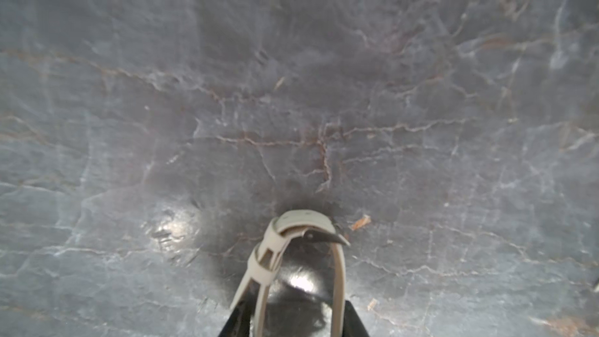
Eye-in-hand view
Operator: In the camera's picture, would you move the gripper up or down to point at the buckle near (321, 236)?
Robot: up
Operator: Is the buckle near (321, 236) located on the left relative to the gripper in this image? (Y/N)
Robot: N
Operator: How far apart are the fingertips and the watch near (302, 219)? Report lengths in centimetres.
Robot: 4.3
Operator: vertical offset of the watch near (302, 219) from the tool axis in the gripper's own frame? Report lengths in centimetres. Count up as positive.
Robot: 4.3
